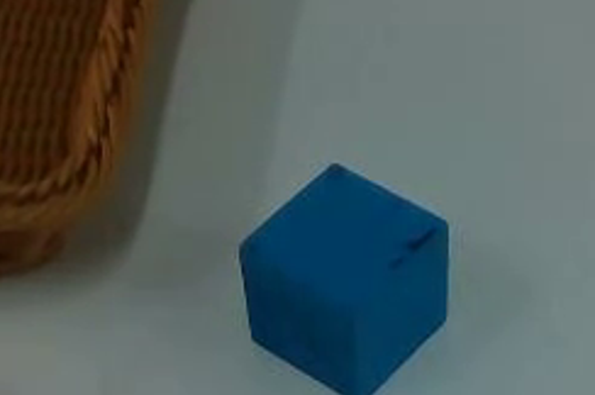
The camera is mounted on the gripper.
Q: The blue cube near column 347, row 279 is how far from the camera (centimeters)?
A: 46.8 cm from the camera.
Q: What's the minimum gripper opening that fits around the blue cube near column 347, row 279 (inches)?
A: The blue cube near column 347, row 279: about 2.8 in.
